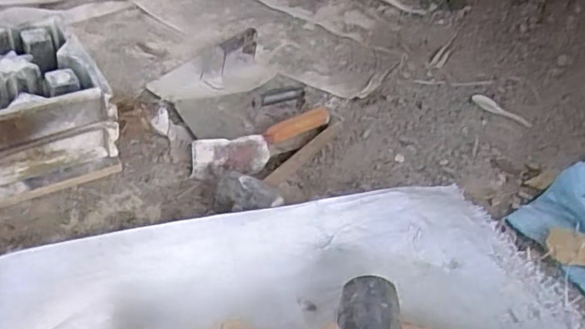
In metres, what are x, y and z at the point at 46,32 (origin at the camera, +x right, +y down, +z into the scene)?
(-0.371, -0.199, 0.847)

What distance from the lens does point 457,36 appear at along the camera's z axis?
4.410ft

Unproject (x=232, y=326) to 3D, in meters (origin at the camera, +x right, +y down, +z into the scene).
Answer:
(-0.074, 0.197, 0.688)

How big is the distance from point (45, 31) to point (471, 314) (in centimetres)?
72.3

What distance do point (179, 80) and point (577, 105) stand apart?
755mm

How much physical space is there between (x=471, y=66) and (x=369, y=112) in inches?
12.20

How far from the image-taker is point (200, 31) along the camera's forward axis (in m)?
1.18

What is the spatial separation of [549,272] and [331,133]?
0.38m

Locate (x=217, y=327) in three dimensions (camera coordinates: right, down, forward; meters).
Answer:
(-0.093, 0.200, 0.688)

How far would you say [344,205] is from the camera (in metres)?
0.81

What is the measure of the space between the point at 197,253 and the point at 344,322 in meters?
0.20

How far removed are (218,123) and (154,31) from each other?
33.5 cm

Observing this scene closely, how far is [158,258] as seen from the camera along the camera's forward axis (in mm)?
704

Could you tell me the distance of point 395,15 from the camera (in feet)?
4.62

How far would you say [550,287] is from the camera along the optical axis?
2.636ft

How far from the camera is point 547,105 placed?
3.803 ft

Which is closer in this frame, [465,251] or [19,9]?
[465,251]

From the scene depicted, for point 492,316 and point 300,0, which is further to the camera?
point 300,0

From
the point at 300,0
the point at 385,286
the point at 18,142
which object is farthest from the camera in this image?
the point at 300,0

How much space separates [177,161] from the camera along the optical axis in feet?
2.91

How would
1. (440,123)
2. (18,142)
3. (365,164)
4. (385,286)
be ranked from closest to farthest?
(385,286), (18,142), (365,164), (440,123)

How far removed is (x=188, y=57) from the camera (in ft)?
3.65

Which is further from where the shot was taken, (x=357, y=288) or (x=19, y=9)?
(x=19, y=9)
